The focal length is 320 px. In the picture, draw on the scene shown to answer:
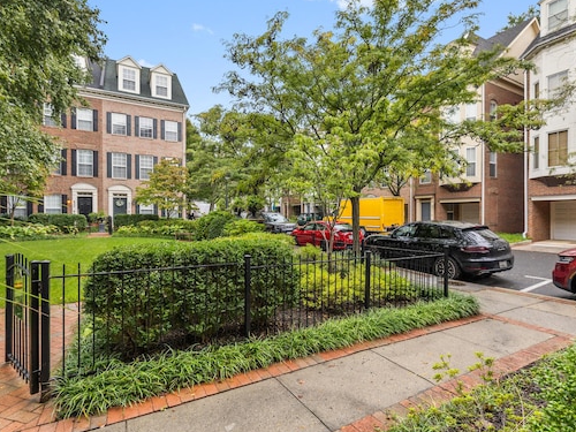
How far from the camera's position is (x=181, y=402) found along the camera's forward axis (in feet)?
9.78

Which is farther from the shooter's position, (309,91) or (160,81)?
(160,81)

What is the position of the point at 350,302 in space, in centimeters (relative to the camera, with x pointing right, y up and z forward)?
(106, -146, 548)

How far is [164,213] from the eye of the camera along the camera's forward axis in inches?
925

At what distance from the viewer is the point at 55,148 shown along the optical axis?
10.3 m

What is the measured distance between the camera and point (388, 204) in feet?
58.6

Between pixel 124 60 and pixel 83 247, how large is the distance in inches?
694

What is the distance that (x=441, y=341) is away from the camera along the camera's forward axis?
438 cm

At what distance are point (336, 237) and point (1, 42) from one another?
10878mm

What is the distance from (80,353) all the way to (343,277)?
158 inches

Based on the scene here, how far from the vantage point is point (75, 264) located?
28.3 ft

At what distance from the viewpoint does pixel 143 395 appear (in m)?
3.03

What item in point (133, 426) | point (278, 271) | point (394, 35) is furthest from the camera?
point (394, 35)

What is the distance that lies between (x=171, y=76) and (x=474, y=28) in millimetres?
23179

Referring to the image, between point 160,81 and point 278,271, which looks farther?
point 160,81

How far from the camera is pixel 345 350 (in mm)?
4050

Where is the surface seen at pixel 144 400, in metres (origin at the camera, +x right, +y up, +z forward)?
(-1.32, -1.70, 3.00)

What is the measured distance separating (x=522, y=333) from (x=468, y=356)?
1.38 m

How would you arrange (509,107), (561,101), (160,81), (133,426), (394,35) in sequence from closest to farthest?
(133,426), (394,35), (509,107), (561,101), (160,81)

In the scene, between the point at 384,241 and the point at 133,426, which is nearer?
the point at 133,426

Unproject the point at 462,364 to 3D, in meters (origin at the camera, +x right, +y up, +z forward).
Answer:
(2.02, -1.72, 3.76)

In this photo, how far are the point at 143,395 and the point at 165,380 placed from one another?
0.21 m

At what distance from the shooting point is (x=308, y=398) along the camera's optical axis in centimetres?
307
